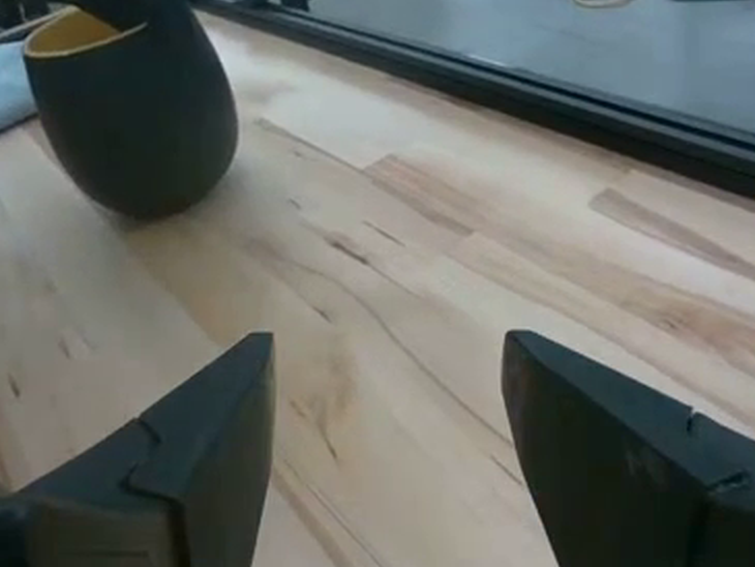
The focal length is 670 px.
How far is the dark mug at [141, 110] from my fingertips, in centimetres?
About 27.0 cm.
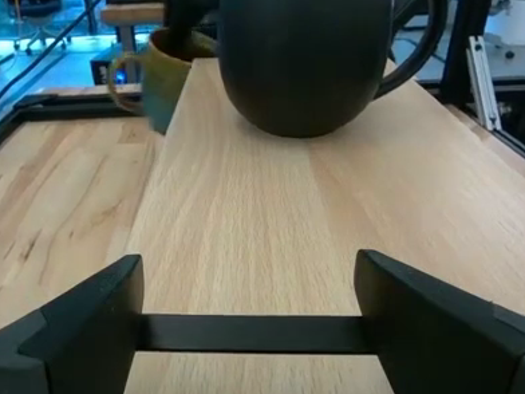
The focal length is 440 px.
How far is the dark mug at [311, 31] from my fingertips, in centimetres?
About 16.6 cm.
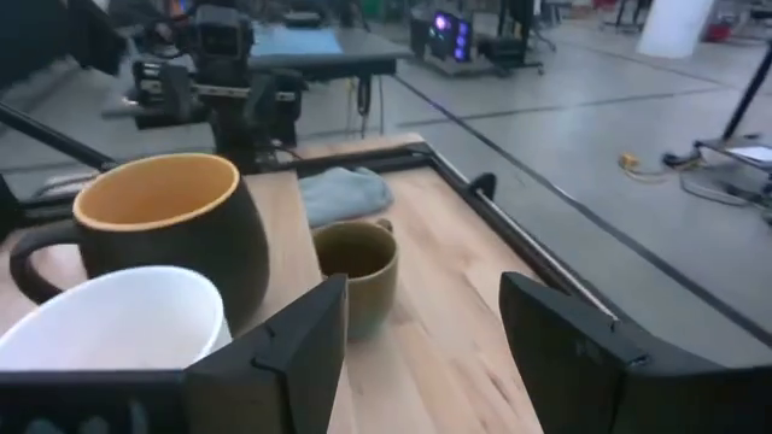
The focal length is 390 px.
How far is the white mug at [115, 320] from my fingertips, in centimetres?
About 16.1 cm.
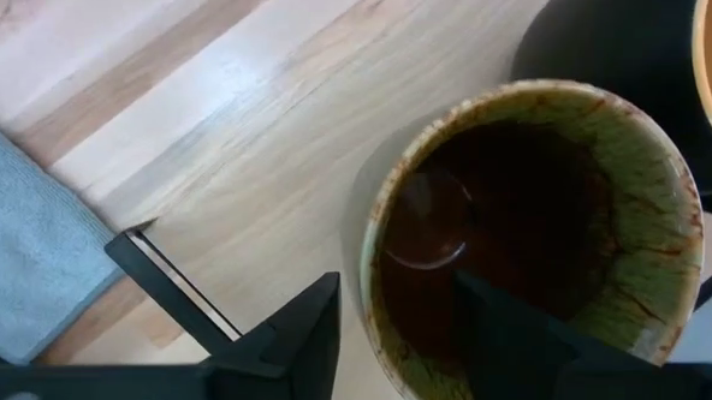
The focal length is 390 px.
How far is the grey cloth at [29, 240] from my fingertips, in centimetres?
About 33.1 cm.
